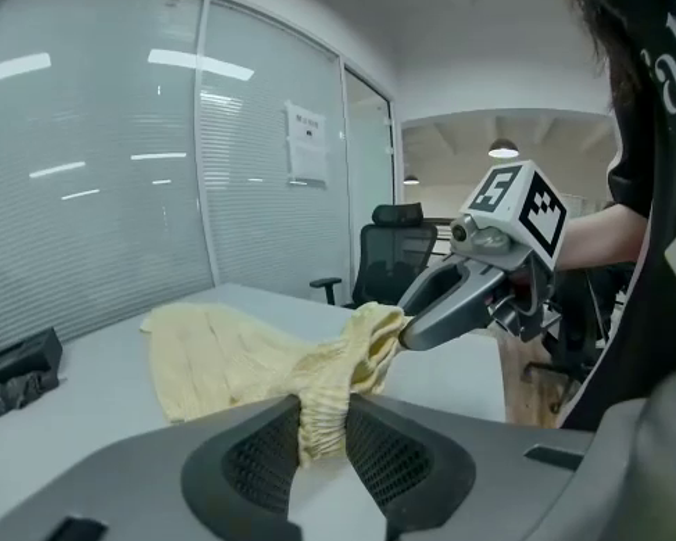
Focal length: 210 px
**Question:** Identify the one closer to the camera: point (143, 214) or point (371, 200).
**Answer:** The nearer one is point (143, 214).

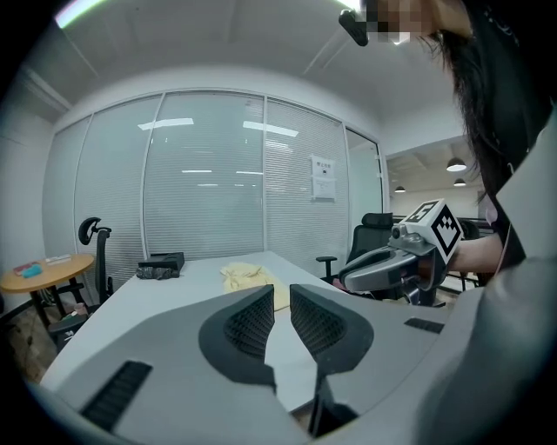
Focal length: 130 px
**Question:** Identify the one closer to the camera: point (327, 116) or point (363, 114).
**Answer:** The nearer one is point (327, 116).

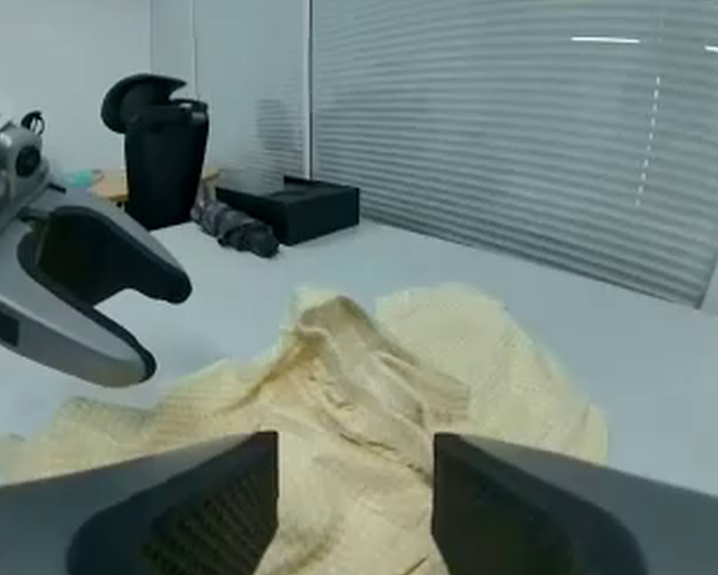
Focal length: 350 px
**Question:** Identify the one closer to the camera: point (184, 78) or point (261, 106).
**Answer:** The nearer one is point (261, 106).

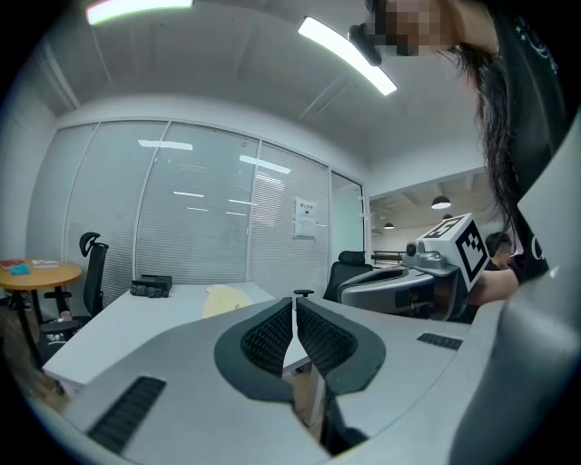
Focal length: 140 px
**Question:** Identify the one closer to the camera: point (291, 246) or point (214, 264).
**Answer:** The nearer one is point (214, 264).

